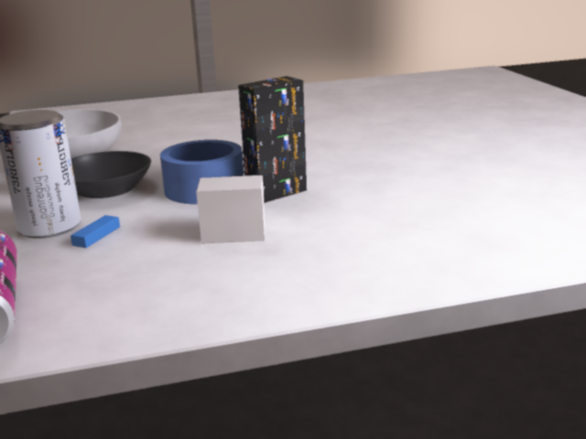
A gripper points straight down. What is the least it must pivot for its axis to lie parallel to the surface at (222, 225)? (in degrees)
~0°
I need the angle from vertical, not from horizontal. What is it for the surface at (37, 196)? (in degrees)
~0°
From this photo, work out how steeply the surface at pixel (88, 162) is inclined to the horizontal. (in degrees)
~56°
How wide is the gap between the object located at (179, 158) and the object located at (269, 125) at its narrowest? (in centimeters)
~1.1cm
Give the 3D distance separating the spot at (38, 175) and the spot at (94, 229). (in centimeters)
~7.6cm
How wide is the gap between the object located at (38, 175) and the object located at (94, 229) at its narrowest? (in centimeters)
~2.3cm
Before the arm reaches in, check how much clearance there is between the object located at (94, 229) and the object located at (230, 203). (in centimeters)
~9.3cm
